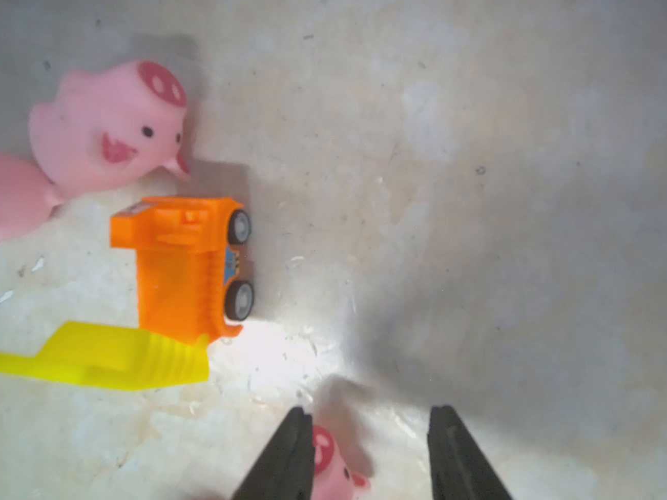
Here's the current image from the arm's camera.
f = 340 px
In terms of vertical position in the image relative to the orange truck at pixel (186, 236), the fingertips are further down.
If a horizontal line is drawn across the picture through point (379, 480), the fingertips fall above it.
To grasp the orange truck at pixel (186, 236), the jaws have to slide left.
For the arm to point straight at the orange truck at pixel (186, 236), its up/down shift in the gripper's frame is 4.1 cm up.
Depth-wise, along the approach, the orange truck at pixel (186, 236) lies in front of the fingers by 1.7 cm.
